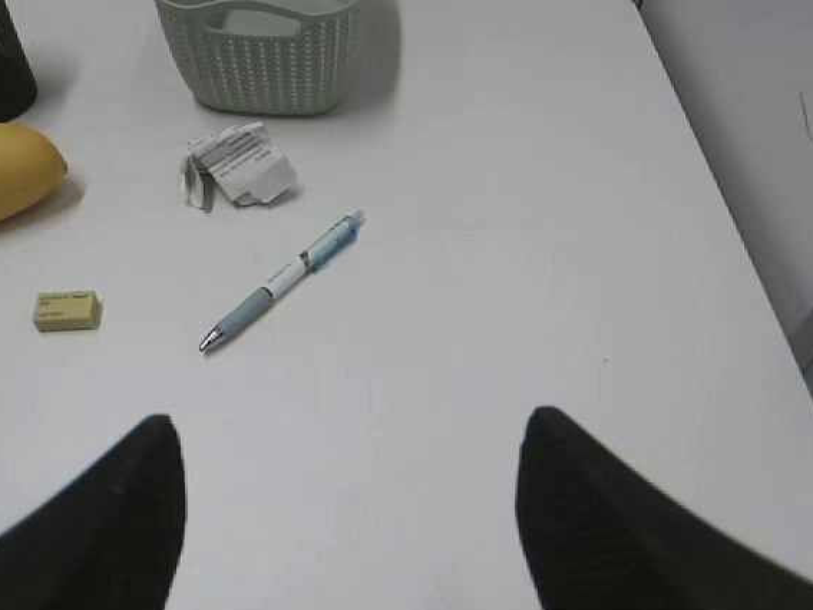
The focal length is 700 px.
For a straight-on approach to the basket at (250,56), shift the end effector 2.5 in to the left and 1.4 in up.
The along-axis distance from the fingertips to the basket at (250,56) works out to 16.3 in.
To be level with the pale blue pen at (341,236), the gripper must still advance 13.1 in.
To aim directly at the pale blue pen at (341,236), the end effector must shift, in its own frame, down.
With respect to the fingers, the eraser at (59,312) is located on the left.
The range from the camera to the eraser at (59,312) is 15.9 in.
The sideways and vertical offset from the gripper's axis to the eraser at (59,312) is 6.5 in to the left and 3.5 in down.
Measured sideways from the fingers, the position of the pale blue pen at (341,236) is 0.1 in to the left.
